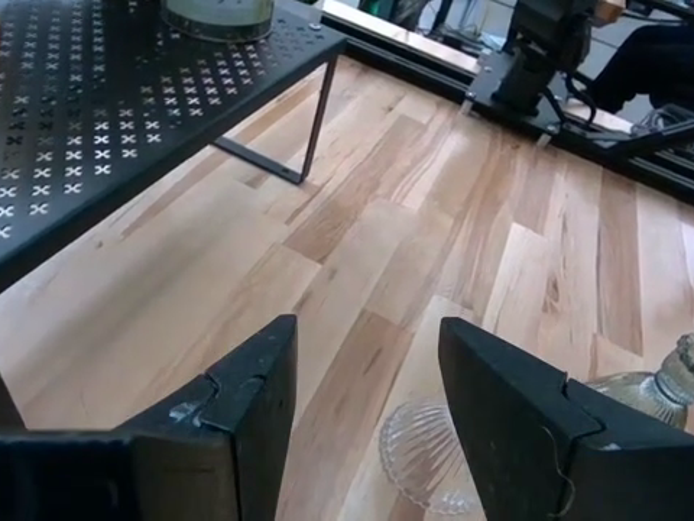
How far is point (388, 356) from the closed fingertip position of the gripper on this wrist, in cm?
23.4

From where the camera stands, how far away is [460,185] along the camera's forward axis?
1.684ft

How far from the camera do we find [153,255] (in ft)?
1.137

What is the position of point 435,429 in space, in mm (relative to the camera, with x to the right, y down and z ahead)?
(58, 110, 308)

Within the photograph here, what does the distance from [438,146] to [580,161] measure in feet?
0.682

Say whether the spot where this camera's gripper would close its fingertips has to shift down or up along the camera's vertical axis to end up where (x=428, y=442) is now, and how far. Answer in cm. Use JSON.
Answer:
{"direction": "down", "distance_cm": 9.6}

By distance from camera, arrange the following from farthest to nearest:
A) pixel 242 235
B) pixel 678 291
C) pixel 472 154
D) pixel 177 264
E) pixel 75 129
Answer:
pixel 472 154 → pixel 678 291 → pixel 242 235 → pixel 177 264 → pixel 75 129

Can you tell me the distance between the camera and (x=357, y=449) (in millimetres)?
285

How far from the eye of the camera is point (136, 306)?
31.4 centimetres

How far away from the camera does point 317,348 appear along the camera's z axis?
32.7cm

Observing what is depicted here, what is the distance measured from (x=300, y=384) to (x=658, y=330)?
0.335m

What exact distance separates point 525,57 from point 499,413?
620mm

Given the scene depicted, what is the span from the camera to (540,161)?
0.599 m

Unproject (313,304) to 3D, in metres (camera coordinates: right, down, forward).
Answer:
(-0.026, 0.033, 0.353)

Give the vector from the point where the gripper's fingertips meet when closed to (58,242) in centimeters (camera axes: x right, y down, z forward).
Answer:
(-11.7, -2.7, 6.6)

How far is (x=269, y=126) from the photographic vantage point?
50.4cm

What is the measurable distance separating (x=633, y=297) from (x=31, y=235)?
48.6 cm

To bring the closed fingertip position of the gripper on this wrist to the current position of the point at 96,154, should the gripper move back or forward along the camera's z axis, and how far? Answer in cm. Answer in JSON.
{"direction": "forward", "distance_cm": 9.4}

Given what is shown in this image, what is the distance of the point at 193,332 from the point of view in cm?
31.2

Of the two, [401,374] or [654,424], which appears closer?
[654,424]

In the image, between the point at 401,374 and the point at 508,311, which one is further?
the point at 508,311

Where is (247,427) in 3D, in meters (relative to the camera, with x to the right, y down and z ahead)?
(-0.014, 0.023, 0.063)

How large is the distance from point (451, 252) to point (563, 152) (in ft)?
1.015

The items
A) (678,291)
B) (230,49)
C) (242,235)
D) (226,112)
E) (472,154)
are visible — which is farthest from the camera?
(472,154)

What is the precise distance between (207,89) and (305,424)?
0.678 feet

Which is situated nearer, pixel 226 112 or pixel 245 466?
pixel 245 466

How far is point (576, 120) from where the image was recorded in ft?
2.169
